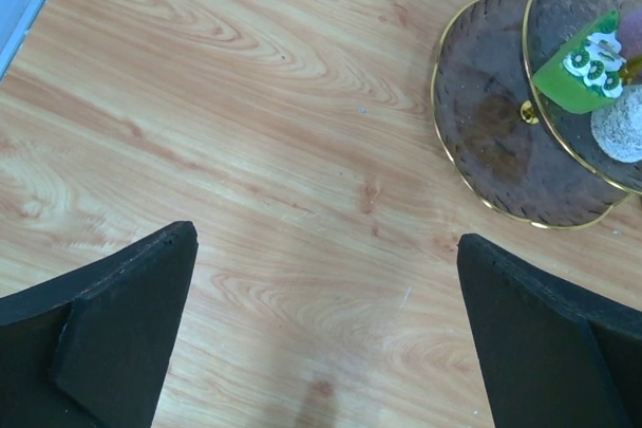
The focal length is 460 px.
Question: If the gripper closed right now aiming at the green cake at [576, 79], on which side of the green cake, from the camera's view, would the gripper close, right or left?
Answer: Left.

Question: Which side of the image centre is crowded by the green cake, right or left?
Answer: Right.

